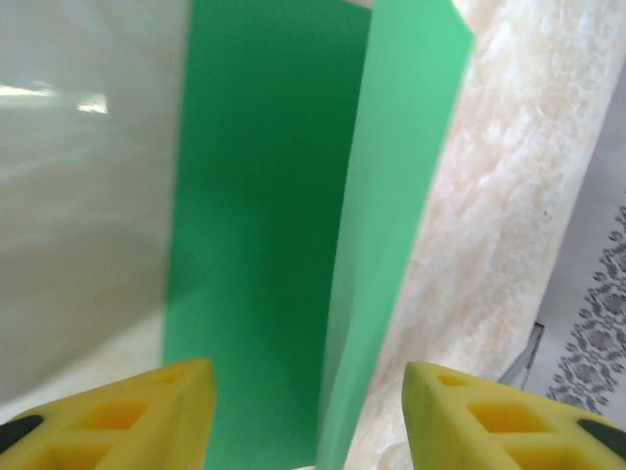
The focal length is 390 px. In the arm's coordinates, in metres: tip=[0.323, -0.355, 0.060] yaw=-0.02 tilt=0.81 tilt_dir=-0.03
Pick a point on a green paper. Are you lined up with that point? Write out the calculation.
Green paper: at (275, 66)
Spot straight below the gripper: (213, 307)
Error right in the image ~ 0.028 m
Error up in the image ~ 0.068 m
Image right, in the arm's axes = (cos(yaw), sin(yaw)) = (cos(-0.02), sin(-0.02)) = (1.000, -0.020)
Image up, in the arm's axes = (-sin(yaw), cos(yaw)) = (0.020, 1.000)
Move = error right * image right + error up * image up = 0.028 * (1.000, -0.020) + 0.068 * (0.020, 1.000) = (0.029, 0.067) m
Goal = tip + move = (0.323, -0.355) + (0.029, 0.067) = (0.352, -0.288) m
Length of the move = sqrt(0.029**2 + 0.067**2) = 0.073 m
Lined up (within 0.02 m)? 0.073 >= 0.02, so no
